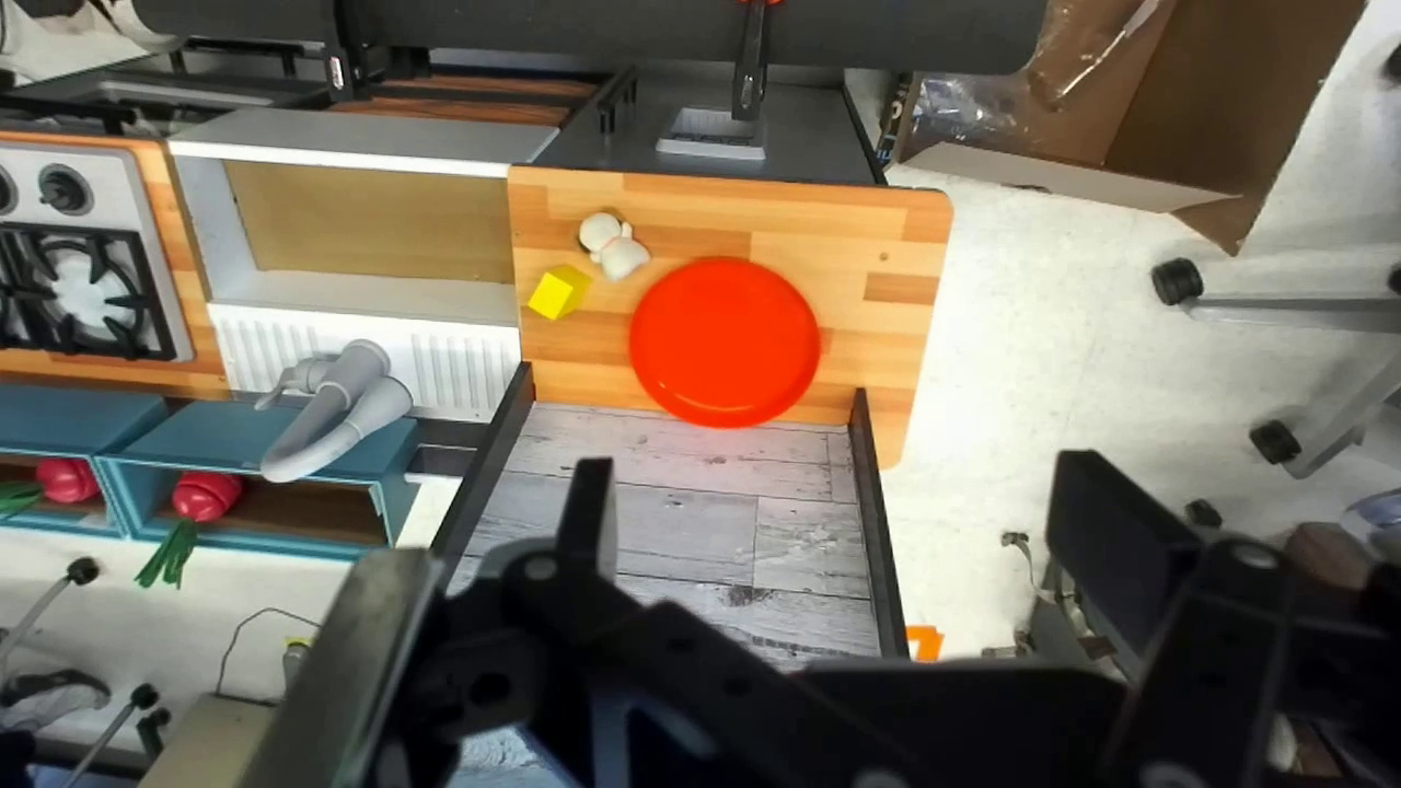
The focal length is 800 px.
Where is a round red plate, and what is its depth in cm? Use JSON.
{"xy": [726, 342], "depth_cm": 77.2}
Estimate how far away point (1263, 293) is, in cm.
122.1
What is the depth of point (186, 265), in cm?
79.4
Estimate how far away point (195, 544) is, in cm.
80.6
